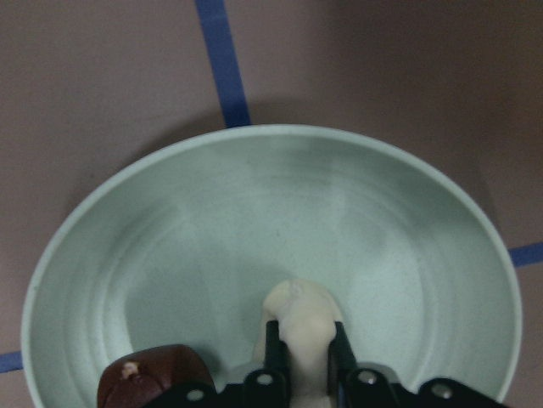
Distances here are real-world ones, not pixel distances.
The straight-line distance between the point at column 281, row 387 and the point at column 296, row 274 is 6.2 cm.
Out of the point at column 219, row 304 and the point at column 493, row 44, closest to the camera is the point at column 493, row 44.
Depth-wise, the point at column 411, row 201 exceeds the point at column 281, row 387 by 3.9 cm.
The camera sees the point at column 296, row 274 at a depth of 16.9 cm.
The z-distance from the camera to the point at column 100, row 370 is 17.5 cm.
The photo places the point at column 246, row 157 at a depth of 14.1 cm.
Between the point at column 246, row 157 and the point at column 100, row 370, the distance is 11.9 cm.
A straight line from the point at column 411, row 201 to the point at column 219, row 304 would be 9.2 cm long.
